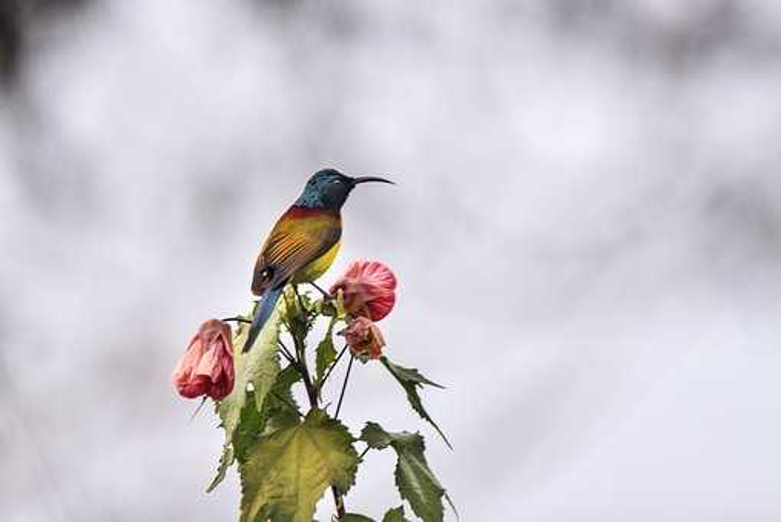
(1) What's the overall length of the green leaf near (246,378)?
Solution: close to 8.7 cm
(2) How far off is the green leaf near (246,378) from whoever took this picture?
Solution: I'd say 73.4 cm.
